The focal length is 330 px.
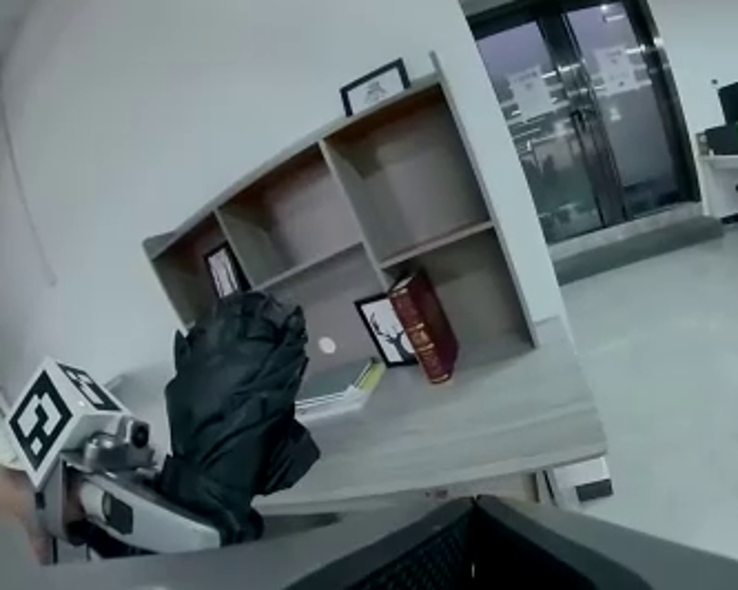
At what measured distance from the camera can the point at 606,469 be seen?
32.41 inches

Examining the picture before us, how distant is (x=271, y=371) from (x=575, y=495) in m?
1.149

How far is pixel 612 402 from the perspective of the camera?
1.207 meters

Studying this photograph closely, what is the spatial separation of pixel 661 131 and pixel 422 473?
12.753ft

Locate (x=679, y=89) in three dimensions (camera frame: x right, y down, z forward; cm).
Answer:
(276.9, -216.8, 210.9)

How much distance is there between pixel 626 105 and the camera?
97.64 inches

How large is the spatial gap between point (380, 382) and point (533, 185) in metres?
3.145

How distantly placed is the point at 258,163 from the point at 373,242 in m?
0.413

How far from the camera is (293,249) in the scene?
37.25 inches

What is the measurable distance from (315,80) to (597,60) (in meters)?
3.365

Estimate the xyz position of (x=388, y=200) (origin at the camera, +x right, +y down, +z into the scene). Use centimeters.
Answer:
(4.2, -22.4, 80.2)

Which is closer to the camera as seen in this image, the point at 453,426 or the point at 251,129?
the point at 453,426

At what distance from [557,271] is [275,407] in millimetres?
3410

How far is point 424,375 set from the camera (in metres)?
0.786

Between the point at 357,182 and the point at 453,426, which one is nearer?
the point at 453,426

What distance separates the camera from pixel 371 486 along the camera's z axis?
0.502 m

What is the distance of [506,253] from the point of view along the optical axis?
611mm

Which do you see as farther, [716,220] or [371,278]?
[716,220]

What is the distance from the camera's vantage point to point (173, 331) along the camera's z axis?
4.005 ft

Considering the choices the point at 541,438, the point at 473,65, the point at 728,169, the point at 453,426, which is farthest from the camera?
the point at 728,169

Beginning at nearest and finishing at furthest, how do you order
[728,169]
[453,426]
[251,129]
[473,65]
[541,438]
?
[541,438] → [453,426] → [473,65] → [251,129] → [728,169]

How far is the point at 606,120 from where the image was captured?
261.9 cm

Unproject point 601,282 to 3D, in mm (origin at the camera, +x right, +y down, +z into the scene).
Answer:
(2006, -159, 2464)
